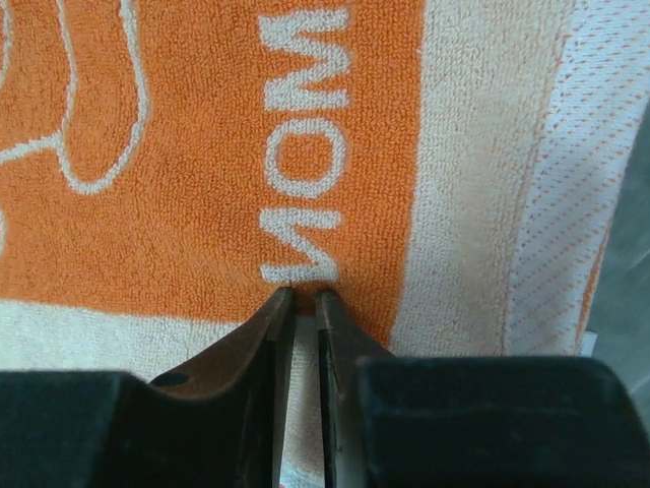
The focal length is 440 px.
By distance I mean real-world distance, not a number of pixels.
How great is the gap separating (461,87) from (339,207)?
0.047 meters

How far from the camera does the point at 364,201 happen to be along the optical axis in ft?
0.423

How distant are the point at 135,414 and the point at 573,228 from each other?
0.384 feet

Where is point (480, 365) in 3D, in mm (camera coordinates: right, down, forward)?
(12, 9, 34)

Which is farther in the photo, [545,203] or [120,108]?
[120,108]

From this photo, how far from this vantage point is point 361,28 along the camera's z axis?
124 millimetres

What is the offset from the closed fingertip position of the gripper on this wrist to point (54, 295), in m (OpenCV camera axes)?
(-0.094, 0.001, 0.013)

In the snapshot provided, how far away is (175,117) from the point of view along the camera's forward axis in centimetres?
14.0

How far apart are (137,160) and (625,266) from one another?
0.154 meters

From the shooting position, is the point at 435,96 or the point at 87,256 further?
the point at 87,256

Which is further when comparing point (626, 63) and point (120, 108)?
point (120, 108)

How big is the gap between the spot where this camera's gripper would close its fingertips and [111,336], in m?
0.073

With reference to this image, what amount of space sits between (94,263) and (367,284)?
0.317 ft

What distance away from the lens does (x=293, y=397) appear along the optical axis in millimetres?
142

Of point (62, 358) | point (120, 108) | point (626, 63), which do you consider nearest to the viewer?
point (626, 63)

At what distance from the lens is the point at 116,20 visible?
14.0cm

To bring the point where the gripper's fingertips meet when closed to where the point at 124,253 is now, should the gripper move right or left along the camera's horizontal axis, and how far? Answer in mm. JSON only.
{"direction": "left", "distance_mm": 63}

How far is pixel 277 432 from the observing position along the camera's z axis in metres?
0.101

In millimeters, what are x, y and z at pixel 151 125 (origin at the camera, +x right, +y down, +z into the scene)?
(-56, -38, 142)

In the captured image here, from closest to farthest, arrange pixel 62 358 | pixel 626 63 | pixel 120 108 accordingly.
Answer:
pixel 626 63 → pixel 120 108 → pixel 62 358

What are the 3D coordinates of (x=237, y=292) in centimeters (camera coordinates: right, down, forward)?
(-2.9, 1.6, 14.3)

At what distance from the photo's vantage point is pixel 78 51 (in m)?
0.145

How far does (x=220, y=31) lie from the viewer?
13.2 centimetres

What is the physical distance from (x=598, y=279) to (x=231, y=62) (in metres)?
0.128

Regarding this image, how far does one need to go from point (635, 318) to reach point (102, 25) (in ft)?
0.618

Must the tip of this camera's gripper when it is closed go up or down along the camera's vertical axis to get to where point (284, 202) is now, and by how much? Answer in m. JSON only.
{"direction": "up", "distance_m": 0.031}

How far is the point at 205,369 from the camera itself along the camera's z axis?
0.257ft
